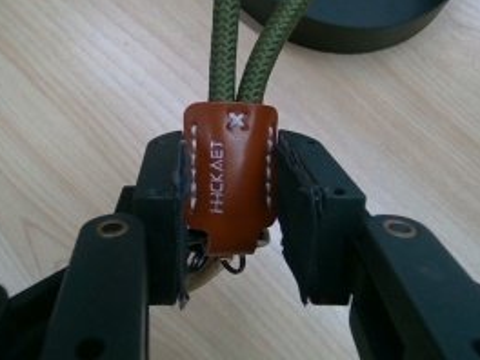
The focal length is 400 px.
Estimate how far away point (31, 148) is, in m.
0.232
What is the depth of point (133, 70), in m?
0.244
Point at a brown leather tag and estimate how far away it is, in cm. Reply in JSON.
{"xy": [231, 130], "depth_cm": 9.6}
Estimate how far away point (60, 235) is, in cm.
21.6
